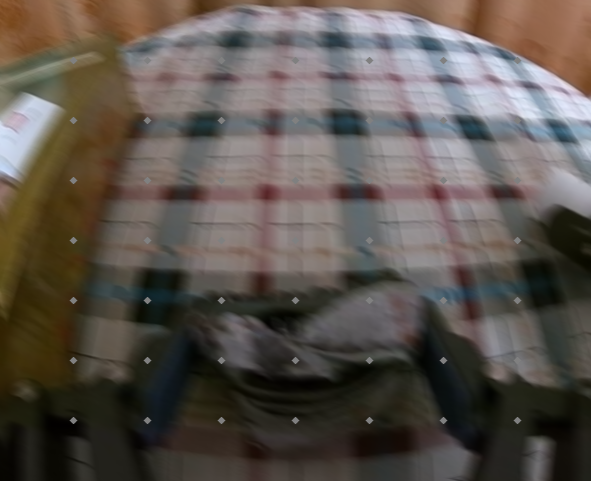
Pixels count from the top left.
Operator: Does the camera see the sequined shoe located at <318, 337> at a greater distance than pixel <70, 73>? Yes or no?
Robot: No.
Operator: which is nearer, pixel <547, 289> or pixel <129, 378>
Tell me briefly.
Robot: pixel <129, 378>
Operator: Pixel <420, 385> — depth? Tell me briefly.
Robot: Estimated at 108 mm.
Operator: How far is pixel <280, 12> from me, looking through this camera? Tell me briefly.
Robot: I'd estimate 268 mm.
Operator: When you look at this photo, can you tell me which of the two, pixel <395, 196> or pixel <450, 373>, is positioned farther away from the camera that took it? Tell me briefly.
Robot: Pixel <395, 196> lies farther out.
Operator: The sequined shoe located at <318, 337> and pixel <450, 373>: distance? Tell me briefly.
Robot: Somewhere around 35 mm.
